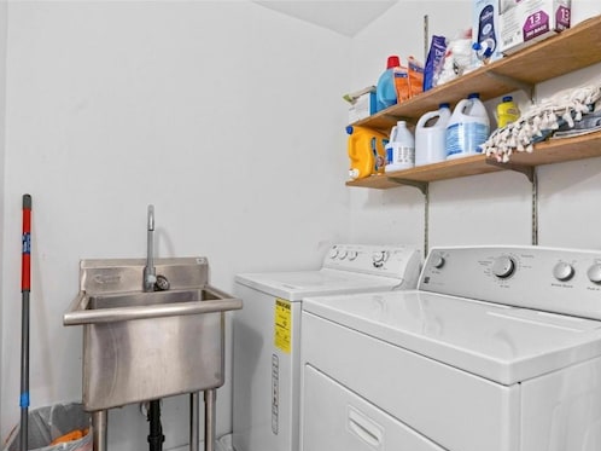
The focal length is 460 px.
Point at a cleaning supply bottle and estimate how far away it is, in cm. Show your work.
Pixel: (467, 128)
Edges: (457, 157), (477, 93)
Span in the image = √((477 - 457)² + (157 - 93)²) = 67 px
Actual span ≈ 25.5 cm
Depth = focal length · actual span / span in the image = 460 · 25.5 / 67 = 175.1 cm
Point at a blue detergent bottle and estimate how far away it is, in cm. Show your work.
Pixel: (387, 85)
Edges: (380, 110), (392, 56)
Span in the image = √((392 - 380)² + (110 - 56)²) = 55 px
Actual span ≈ 26.1 cm
Depth = focal length · actual span / span in the image = 460 · 26.1 / 55 = 218.3 cm
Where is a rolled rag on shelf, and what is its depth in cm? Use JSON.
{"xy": [577, 116], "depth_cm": 136.9}
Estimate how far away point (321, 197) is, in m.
2.652
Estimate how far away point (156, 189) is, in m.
2.168
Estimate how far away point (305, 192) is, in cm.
259.4
